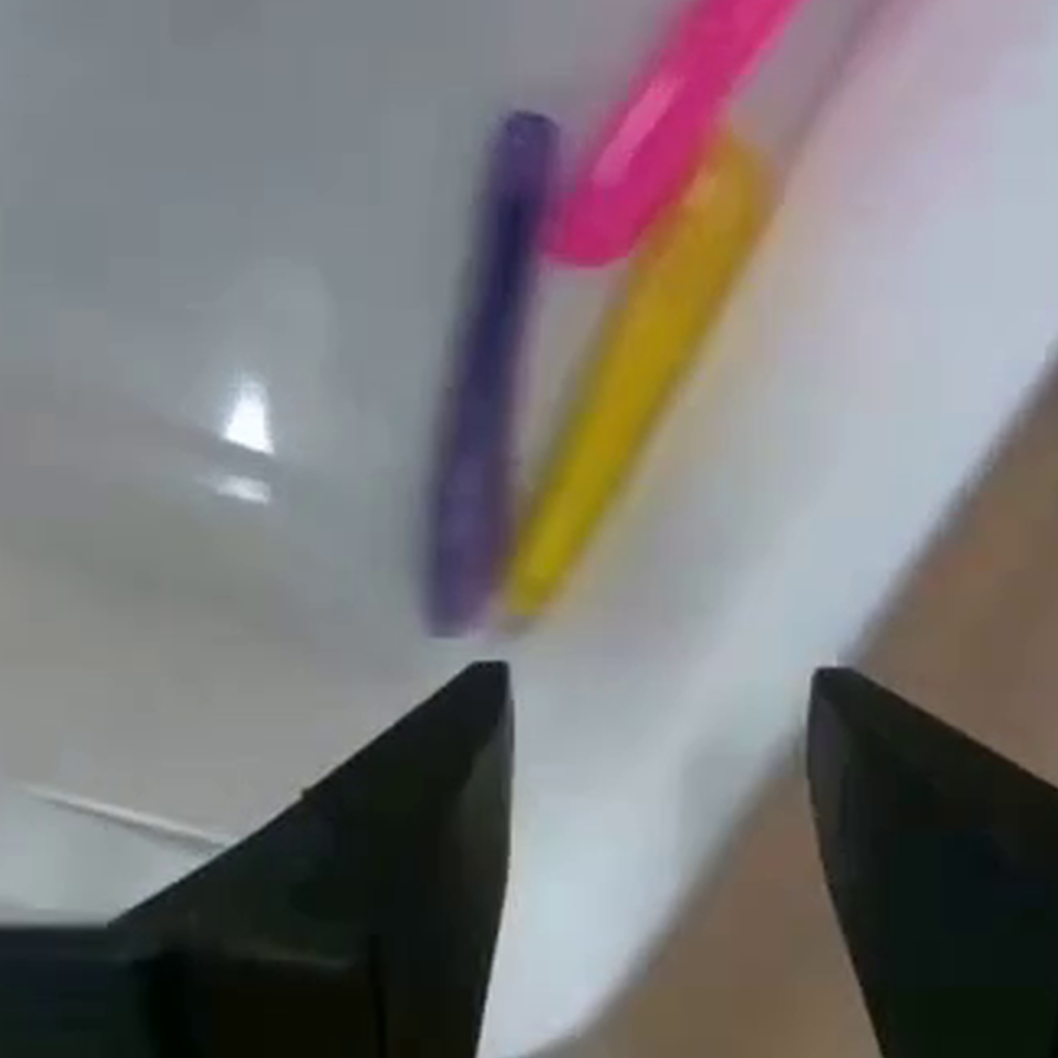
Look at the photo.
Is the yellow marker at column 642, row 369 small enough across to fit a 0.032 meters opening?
Yep.

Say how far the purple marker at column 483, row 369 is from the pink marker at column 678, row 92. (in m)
0.054 meters.

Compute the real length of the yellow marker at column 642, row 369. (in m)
0.092 meters.

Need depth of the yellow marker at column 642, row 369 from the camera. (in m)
0.180 meters.

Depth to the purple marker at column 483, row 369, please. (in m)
0.181 meters.

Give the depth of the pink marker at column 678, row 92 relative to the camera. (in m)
0.162 meters.

